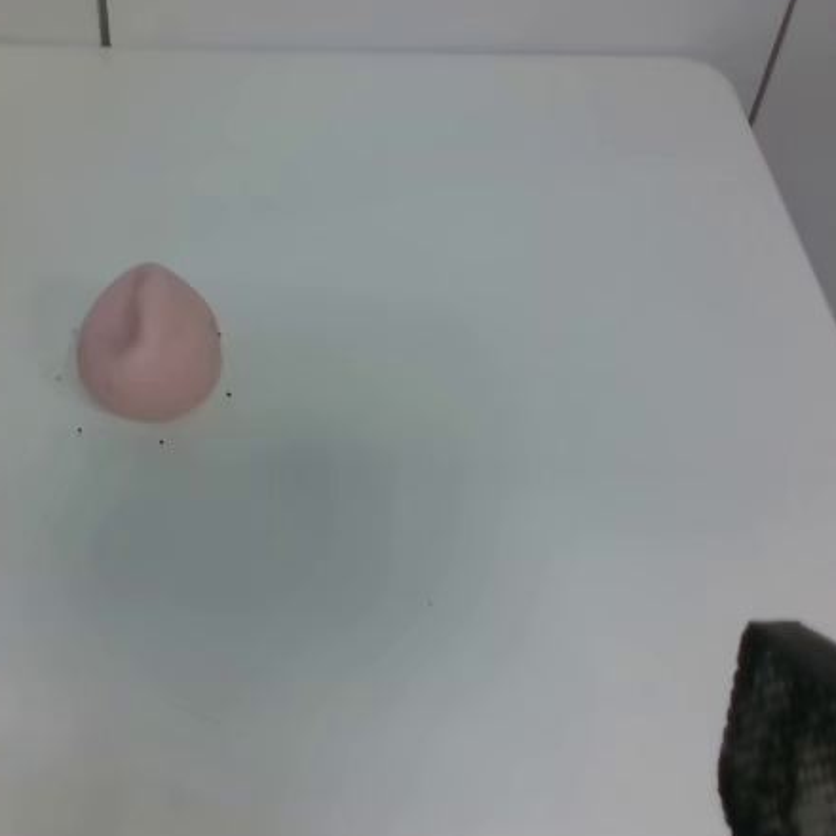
Jaw opening for the peach @ (x=151, y=342)? 63 mm
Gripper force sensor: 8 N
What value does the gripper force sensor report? The gripper force sensor reports 8 N.
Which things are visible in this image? A pink, rounded object on a pale surface and part of a dark, textured object are visible.
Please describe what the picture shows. The picture shows a pink, peach-like object with a crease resting towards the left of a smooth, pale surface, with a dark object partly visible at the lower right corner.
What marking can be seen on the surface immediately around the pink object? Small dark specks
